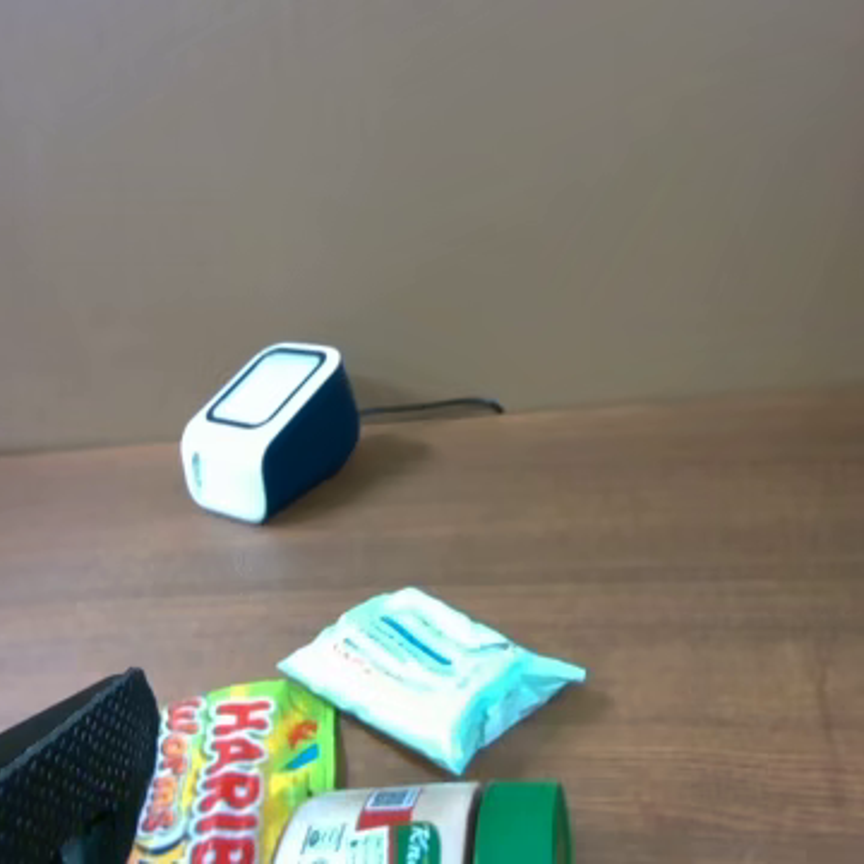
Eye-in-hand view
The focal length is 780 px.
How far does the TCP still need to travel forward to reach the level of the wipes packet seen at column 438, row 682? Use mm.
186mm
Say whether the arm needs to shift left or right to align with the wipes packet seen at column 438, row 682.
left
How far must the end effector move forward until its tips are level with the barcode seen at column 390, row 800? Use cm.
9.4cm
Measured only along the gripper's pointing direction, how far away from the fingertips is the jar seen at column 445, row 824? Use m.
0.083m
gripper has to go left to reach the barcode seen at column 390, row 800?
yes
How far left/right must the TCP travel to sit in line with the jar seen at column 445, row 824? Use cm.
left by 2.5cm
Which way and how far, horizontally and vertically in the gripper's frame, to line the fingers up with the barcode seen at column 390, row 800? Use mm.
left by 43mm, then down by 128mm
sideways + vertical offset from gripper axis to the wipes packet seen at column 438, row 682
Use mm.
left by 41mm, then down by 166mm
